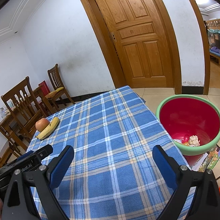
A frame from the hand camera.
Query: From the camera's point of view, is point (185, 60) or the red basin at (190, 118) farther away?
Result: Between the red basin at (190, 118) and point (185, 60), the more distant from the lens is point (185, 60).
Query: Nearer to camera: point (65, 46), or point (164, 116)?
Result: In this photo, of point (65, 46) and point (164, 116), the one closer to the camera is point (164, 116).
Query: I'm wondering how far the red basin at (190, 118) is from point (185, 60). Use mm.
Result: A string stretched from point (185, 60) to the red basin at (190, 118) would measure 995 millimeters.
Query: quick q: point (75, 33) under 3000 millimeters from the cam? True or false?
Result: true
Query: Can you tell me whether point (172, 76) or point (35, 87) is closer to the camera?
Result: Looking at point (172, 76) and point (35, 87), what sits nearer the lens is point (172, 76).
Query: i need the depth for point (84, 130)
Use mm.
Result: Point (84, 130) has a depth from the camera of 337 millimeters.
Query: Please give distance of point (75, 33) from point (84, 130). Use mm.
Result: Going straight from point (75, 33) to point (84, 130) covers 1574 millimeters.
